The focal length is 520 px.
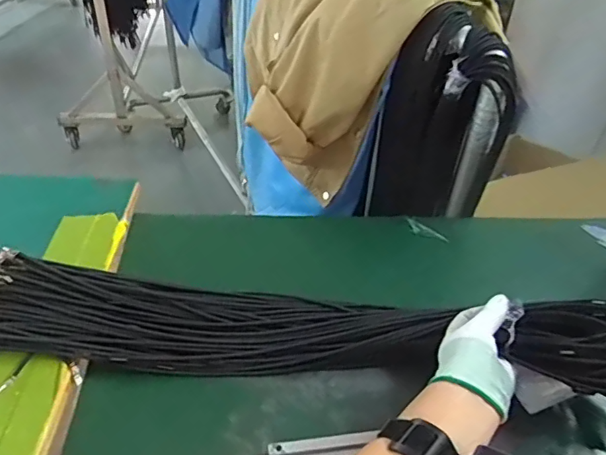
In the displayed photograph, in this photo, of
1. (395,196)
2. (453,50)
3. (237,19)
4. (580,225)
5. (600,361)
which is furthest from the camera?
(237,19)

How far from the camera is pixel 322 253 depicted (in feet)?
2.507

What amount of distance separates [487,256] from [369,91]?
0.928 feet

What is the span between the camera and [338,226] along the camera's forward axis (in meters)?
0.744

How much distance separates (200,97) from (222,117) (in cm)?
12.2

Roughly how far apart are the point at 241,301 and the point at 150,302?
10.2 centimetres

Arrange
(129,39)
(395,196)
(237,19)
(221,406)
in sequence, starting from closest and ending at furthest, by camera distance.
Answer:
(221,406) → (395,196) → (237,19) → (129,39)

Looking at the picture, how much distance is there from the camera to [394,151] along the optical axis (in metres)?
0.789

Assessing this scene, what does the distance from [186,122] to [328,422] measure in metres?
1.644

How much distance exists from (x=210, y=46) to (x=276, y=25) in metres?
0.538

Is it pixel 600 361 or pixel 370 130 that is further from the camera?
pixel 370 130

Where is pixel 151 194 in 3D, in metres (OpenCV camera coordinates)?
(-0.637, -0.137, 2.165)

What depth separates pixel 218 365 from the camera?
0.551m

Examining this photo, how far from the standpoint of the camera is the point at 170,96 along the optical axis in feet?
6.874

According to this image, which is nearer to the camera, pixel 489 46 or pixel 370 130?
pixel 489 46

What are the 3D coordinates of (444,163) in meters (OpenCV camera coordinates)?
(0.205, -0.092, 0.754)

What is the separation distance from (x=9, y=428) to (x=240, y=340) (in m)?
0.232

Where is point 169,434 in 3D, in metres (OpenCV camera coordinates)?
(-0.131, 0.204, 0.508)

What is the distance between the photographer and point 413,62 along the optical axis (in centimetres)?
69.1

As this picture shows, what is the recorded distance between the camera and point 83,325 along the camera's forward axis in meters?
0.549

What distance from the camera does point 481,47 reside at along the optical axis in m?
0.643

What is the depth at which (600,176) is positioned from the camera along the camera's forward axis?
4.629ft

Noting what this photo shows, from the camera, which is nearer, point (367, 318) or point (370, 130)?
point (367, 318)
